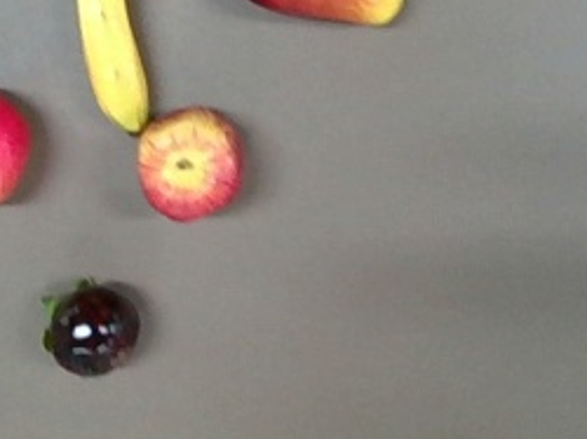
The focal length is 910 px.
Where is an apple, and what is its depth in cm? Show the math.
Pixel: (189, 149)
Edge pixels: (191, 109), (191, 219)
Size in pixels = 219 - 109 = 110 px
Actual size ≈ 6.9 cm
Distance = focal length * actual size / size in pixels = 910 * 6.9 / 110 = 57.1 cm
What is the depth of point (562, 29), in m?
0.603
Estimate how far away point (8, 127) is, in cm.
58.4
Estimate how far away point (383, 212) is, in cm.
62.2
